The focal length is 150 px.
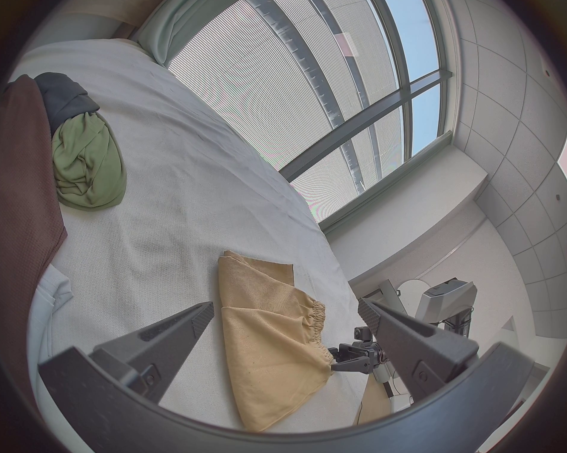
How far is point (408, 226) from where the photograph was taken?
5.435 feet

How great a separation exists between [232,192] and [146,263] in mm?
294

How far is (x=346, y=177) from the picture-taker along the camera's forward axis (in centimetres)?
169.3

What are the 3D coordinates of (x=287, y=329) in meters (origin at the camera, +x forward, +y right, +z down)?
(0.208, 0.006, 0.156)

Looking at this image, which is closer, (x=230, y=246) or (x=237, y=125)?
(x=230, y=246)

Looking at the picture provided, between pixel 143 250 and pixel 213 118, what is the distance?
0.81m

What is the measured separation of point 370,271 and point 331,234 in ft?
2.43

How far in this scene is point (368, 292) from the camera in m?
2.07

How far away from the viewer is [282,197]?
2.801 ft

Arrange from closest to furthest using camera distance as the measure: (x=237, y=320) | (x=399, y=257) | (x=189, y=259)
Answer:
(x=237, y=320)
(x=189, y=259)
(x=399, y=257)

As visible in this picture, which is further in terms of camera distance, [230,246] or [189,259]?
[230,246]

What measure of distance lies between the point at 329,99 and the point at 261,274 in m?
1.45

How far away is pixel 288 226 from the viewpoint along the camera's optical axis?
2.073ft

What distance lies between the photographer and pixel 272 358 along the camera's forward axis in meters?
0.16

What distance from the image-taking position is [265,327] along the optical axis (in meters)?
0.17

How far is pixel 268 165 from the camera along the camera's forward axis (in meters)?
1.14

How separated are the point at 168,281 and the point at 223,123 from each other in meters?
0.94

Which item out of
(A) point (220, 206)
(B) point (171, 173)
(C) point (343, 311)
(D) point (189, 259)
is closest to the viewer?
(D) point (189, 259)

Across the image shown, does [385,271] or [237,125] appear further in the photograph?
[385,271]

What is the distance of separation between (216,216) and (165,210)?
0.10 meters

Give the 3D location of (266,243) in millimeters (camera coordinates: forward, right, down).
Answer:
(396, -43, 44)

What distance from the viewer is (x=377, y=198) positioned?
6.385ft

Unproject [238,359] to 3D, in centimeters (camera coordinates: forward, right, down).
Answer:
(13.3, -4.9, 14.6)
